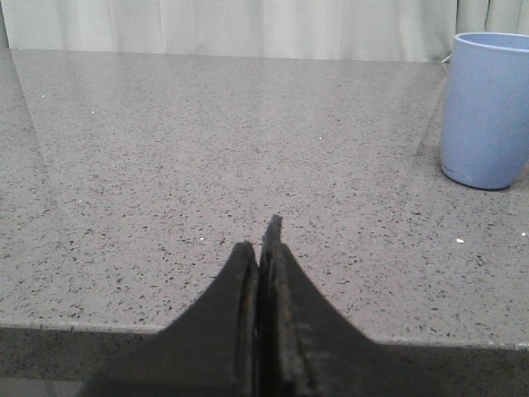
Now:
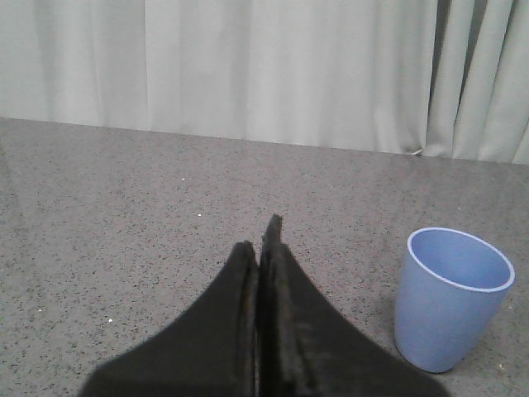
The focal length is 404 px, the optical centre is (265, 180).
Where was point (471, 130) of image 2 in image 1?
[503, 30]
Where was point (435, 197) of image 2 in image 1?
hidden
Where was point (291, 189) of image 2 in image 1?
[315, 84]
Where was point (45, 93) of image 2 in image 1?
[59, 19]
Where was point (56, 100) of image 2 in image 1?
[70, 27]
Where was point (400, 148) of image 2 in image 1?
[427, 56]
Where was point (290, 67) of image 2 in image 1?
out of view
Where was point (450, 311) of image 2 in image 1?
[508, 88]
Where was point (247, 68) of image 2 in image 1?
out of view
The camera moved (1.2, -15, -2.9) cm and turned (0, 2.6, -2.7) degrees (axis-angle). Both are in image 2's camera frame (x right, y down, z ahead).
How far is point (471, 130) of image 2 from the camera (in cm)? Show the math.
In image 1: (503, 30)
Lens distortion: small
With the camera's turn undone = (503, 30) rotated by (0, -2.6, 2.7) degrees = (485, 44)
Shift in y = 44 - 130 = -86 px
Pixels from centre = 44 - 180 = -136 px
Depth = (focal length * move down - pixels from centre * move ahead) / shift = (404 * (-15) - (-136) * (-2.9)) / (-86) = (-6060 - 394.4) / (-86) = -6454.4 / (-86) = 75.1 cm
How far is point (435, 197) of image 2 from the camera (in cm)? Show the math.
In image 1: hidden, so can't triangulate
Depth by eye ≈ 63.9 cm
